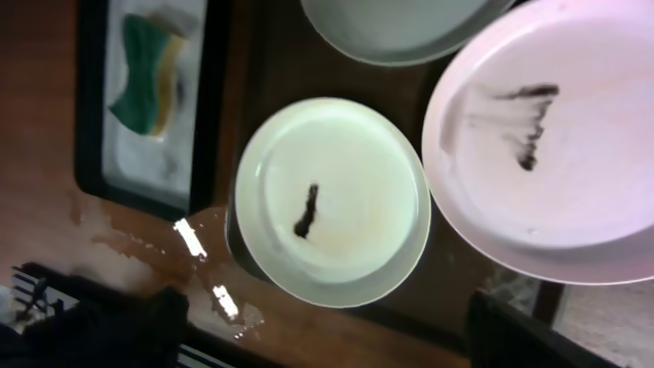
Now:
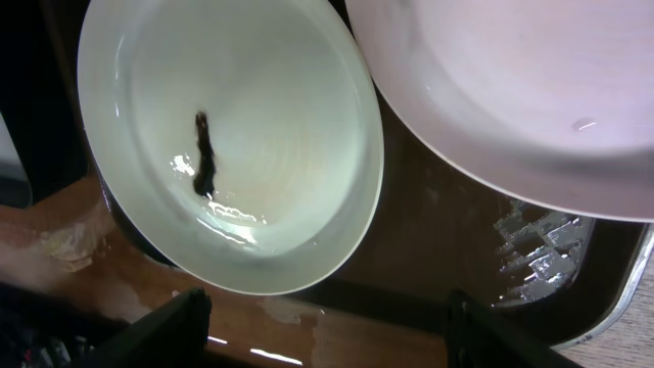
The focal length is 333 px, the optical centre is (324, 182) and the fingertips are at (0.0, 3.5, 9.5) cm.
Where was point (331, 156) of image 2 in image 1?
[392, 226]
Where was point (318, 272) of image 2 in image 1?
[370, 296]
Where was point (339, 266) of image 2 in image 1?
[385, 295]
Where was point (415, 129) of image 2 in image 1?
[448, 219]
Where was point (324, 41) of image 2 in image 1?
[403, 161]
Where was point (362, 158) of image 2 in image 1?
[412, 230]
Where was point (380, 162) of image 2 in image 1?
[426, 233]
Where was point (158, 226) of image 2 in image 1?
[262, 250]
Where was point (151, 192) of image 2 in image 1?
[260, 227]
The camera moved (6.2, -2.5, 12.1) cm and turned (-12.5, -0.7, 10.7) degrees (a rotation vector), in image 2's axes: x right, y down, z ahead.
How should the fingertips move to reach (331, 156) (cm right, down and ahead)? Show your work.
Match in image 1: (392, 226)
Lens distortion: small
With the camera's turn undone = (392, 226) rotated by (12.5, 0.7, -10.7) degrees = (396, 140)
Parallax in x = 396 - 331 = 65 px
Pixels from centre = 396 - 324 = 72 px
Depth = (focal length * move right - pixels from centre * move ahead) / parallax = (333 * 6.2 - 72 * 12.1) / 65 = (2064.6 - 871.2) / 65 = 1193.4 / 65 = 18.4 cm
Right of the camera = (x - centre x) * depth / focal length = (331 - 324) * 18.4 / 333 = 0.4 cm
Down from the camera = (y - centre y) * depth / focal length = (156 - 182) * 18.4 / 333 = -1.4 cm
From the fingertips = (right, down, depth) - fingertips = (0.4, -1.4, 18.4) - (0.0, 3.5, 9.5) = (0.4, -4.9, 8.9) cm
Would the fingertips close on that exact spot? no
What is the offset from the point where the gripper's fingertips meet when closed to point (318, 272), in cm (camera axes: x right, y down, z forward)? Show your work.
Match in image 1: (370, 296)
Lens distortion: small
With the camera's turn undone = (370, 296) rotated by (12.5, 0.7, -10.7) degrees = (385, 210)
Parallax in x = 385 - 318 = 67 px
Pixels from centre = 385 - 324 = 61 px
Depth = (focal length * move right - pixels from centre * move ahead) / parallax = (333 * 6.2 - 61 * 12.1) / 67 = (2064.6 - 738.1) / 67 = 1326.5 / 67 = 19.8 cm
Right of the camera = (x - centre x) * depth / focal length = (318 - 324) * 19.8 / 333 = -0.4 cm
Down from the camera = (y - centre y) * depth / focal length = (272 - 182) * 19.8 / 333 = 5.4 cm
From the fingertips = (right, down, depth) - fingertips = (-0.4, 5.4, 19.8) - (0.0, 3.5, 9.5) = (-0.4, 1.9, 10.3) cm
Would the fingertips close on that exact spot? no
